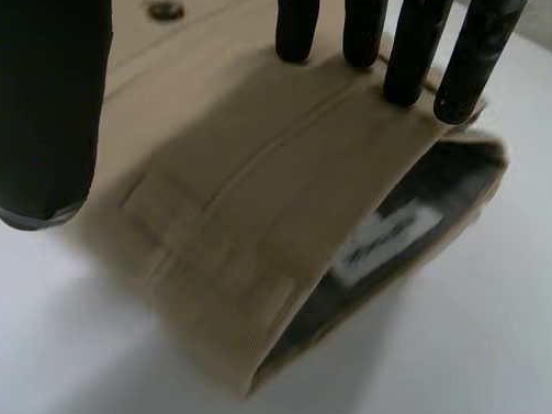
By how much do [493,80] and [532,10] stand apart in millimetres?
256

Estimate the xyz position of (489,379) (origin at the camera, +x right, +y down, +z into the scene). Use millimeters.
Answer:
(81, 65, 164)

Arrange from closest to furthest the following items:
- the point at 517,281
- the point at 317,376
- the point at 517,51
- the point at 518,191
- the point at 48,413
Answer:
the point at 48,413, the point at 317,376, the point at 517,281, the point at 518,191, the point at 517,51

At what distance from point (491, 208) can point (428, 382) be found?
0.422ft

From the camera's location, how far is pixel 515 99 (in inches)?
15.01

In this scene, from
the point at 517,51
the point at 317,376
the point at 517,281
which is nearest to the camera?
the point at 317,376

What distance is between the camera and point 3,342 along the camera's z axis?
124 millimetres

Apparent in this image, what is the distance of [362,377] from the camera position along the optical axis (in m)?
0.149

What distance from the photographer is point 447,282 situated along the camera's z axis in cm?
19.2

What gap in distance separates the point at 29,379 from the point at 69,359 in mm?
10

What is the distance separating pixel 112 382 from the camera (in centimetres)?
12.6

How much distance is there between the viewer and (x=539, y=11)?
1.819ft

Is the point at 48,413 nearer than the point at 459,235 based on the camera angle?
Yes

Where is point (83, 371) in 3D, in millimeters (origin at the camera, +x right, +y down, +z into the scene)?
(-54, 46, 125)

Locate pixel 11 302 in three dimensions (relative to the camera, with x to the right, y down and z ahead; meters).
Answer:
(-0.079, 0.028, 0.131)

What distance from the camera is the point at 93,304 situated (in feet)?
0.454

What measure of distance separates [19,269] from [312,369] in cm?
9.9

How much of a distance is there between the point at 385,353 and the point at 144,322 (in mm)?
85

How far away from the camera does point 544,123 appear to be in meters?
0.363

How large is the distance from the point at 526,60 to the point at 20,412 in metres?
0.565

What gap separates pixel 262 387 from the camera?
13.4 centimetres

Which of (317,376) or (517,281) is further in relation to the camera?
(517,281)

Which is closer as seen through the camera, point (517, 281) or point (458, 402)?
point (458, 402)
